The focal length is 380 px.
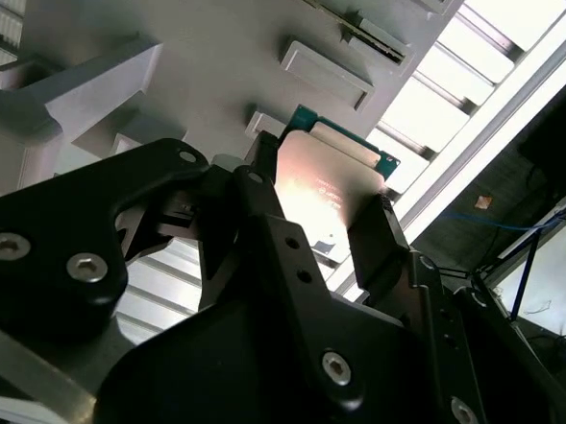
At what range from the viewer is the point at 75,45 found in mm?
228

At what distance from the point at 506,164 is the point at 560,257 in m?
0.352

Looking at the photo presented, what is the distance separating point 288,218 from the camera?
153 millimetres

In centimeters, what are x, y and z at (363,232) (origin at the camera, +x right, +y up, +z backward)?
(3.2, -0.8, -14.9)

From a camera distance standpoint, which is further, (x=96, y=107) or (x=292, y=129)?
(x=96, y=107)

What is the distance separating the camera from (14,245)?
6.3 cm

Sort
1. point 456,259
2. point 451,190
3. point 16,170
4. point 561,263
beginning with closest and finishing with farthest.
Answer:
point 16,170 < point 451,190 < point 561,263 < point 456,259

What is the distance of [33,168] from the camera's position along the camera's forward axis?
4.69 inches

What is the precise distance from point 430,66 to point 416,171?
74 millimetres

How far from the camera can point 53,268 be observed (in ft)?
0.202

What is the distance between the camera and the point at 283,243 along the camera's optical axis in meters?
0.086

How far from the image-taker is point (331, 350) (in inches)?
2.61

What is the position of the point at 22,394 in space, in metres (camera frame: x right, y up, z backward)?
(-0.044, -0.031, -0.064)

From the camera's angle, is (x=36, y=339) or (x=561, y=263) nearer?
(x=36, y=339)

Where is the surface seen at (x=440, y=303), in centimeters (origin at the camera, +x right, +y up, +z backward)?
(4.1, -2.4, -9.7)

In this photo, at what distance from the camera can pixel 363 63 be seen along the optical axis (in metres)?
0.229

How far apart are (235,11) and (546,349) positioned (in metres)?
1.961

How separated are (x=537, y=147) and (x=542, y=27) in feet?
3.414

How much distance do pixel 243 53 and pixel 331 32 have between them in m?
0.053

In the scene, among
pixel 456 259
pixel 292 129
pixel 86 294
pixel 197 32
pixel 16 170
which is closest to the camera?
pixel 86 294

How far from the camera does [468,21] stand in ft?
0.729

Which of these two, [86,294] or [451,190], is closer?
[86,294]

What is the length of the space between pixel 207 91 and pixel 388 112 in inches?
4.71
